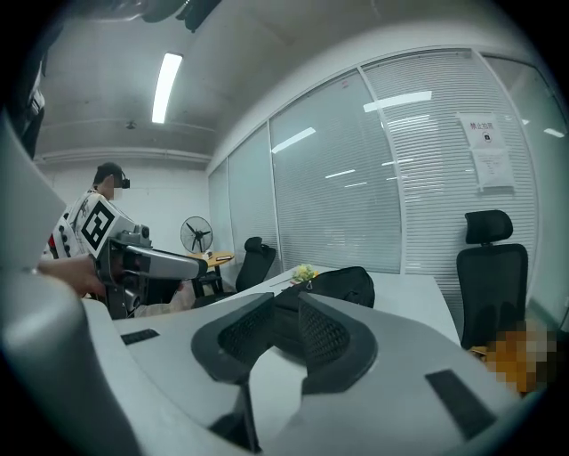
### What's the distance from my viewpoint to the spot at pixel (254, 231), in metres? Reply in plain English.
Relative to the camera, the spot at pixel (254, 231) sits at a depth of 1.673 m.

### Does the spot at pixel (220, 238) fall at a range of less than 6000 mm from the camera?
yep

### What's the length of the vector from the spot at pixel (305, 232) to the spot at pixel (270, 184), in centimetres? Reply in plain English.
From the spot at pixel (305, 232) to the spot at pixel (270, 184) it is 64.6 cm.

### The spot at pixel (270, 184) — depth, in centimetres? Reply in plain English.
The spot at pixel (270, 184) is at a depth of 141.0 cm.

